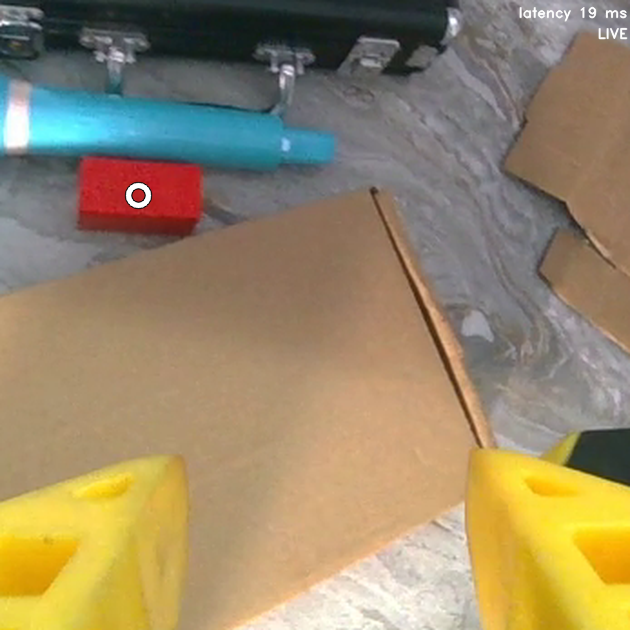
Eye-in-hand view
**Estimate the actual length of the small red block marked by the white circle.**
Best guess, 0.060 m.

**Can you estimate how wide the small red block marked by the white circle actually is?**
Around 0.037 m across.

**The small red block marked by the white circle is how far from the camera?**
Approximately 0.355 m.

